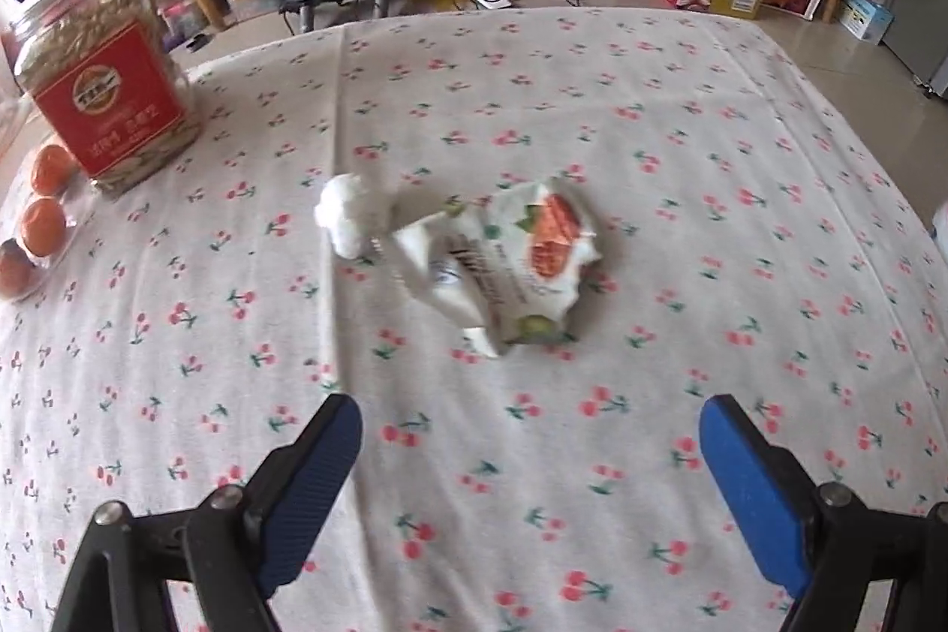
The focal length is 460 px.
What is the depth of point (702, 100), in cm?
28.3
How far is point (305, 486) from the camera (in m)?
0.078
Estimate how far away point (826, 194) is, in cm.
25.3
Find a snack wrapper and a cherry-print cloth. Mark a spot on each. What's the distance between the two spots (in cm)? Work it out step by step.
Snack wrapper: pixel (500, 263), depth ≈ 20.7 cm
Cherry-print cloth: pixel (529, 561), depth ≈ 14.6 cm
Difference in the image plane ≈ 11.1 cm
Depth difference = 20.7 - 14.6 = 6.1 cm
Distance = √(difference in the image plane² + depth difference²) = √(11.1² + 6.1²) = 12.7 cm
